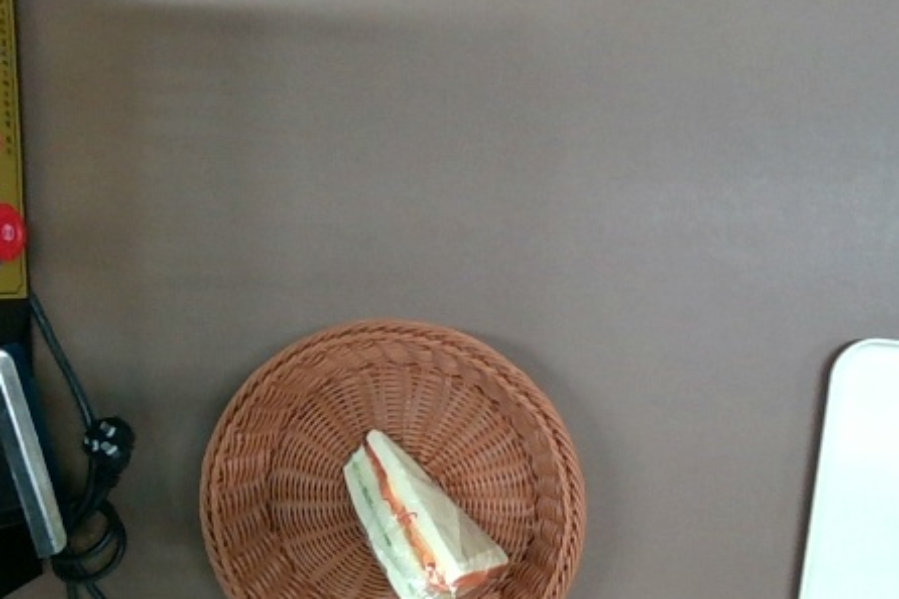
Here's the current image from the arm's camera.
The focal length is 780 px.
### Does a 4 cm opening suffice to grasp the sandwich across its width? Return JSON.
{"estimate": false}

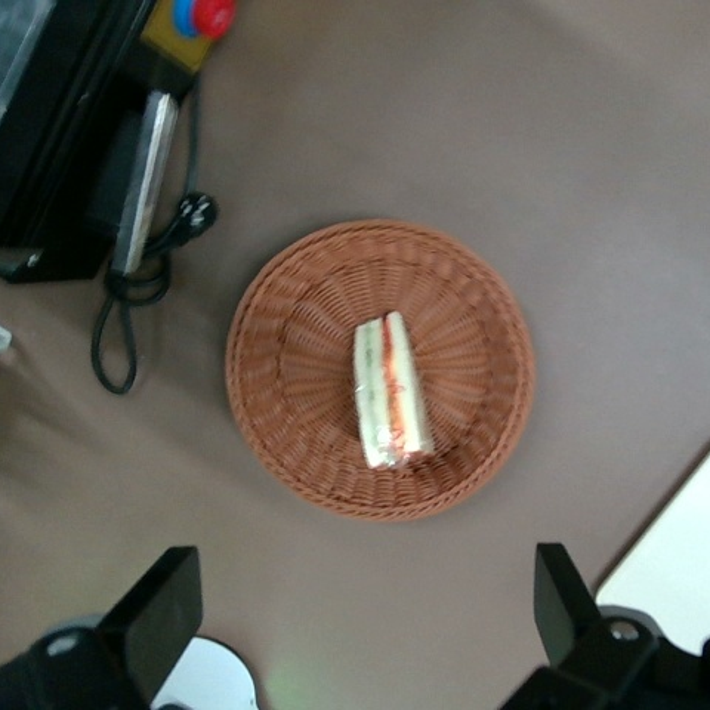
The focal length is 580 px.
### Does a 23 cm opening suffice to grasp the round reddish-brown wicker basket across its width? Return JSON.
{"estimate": false}

